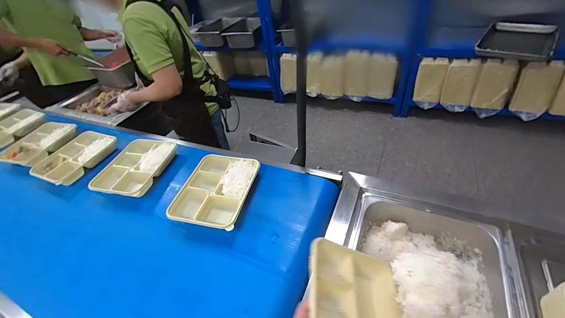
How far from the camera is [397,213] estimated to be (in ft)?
2.331

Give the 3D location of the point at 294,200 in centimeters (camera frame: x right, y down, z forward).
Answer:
(3.5, 11.9, 71.3)

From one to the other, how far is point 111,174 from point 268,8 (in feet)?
5.596

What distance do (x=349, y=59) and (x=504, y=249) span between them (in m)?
1.736

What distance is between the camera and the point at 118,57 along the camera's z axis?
4.665ft

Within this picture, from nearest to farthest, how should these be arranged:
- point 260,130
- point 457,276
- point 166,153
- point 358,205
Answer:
point 457,276 < point 358,205 < point 166,153 < point 260,130

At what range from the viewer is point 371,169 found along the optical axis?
1.713 metres

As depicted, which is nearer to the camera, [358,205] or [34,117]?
[358,205]

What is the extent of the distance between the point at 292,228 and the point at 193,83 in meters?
0.765

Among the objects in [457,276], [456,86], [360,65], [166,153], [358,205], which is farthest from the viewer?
[360,65]

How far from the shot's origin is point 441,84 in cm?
174.7

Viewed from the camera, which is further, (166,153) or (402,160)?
(402,160)

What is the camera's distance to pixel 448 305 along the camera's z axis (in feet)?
1.261

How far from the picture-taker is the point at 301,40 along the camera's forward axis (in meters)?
2.395

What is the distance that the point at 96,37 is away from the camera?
5.347ft

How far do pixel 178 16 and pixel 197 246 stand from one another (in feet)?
2.987

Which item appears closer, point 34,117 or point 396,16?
point 34,117

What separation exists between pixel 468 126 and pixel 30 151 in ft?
8.401

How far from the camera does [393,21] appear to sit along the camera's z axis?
6.806ft

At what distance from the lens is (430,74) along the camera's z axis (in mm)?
1752

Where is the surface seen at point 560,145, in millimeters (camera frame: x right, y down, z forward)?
(1715, -85, 1526)

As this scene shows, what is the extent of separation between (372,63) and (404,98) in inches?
14.55

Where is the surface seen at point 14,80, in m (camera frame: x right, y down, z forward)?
(-1.708, -0.499, 1.577)
